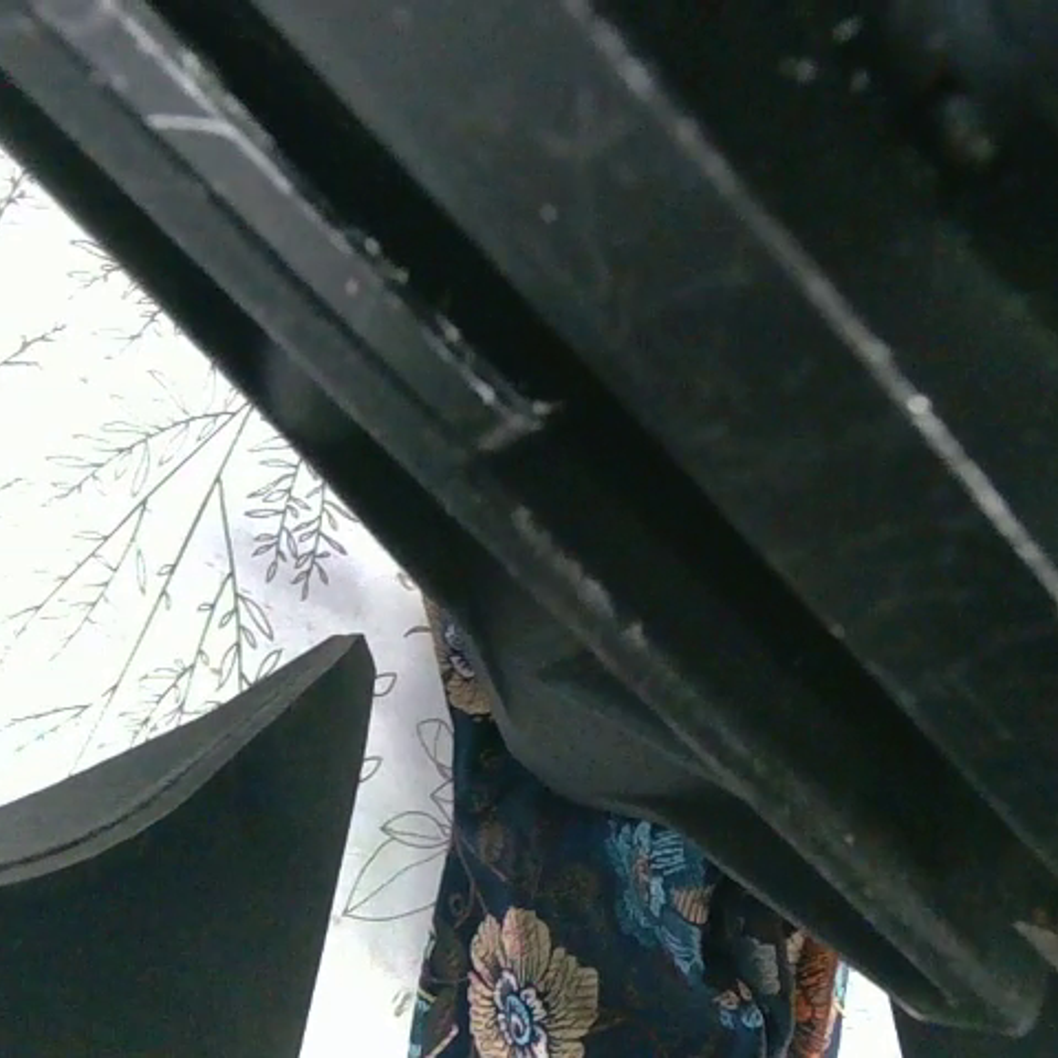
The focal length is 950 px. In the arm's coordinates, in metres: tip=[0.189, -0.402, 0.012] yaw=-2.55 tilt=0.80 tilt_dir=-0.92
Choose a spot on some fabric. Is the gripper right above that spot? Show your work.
Fabric: pixel (596, 948)
Going straight down, the gripper lands at: (603, 658)
Error right in the picture ≈ 0.001 m
Error up in the picture ≈ -0.032 m
Picture right, in the arm's axes = (cos(yaw), sin(yaw)) = (cos(-2.55), sin(-2.55)) = (-0.830, -0.558)
Picture up, in the arm's axes = (-sin(yaw), cos(yaw)) = (0.558, -0.830)
Move = error right * picture right + error up * picture up = 0.001 * (-0.830, -0.558) + (-0.032) * (0.558, -0.830) = (-0.019, 0.026) m
Target = tip + move = (0.189, -0.402) + (-0.019, 0.026) = (0.170, -0.376) m
Length of the move = sqrt((-0.019)^2 + 0.026^2) = 0.032 m
Lined up (within 0.02 m)? 0.032 >= 0.02, so no
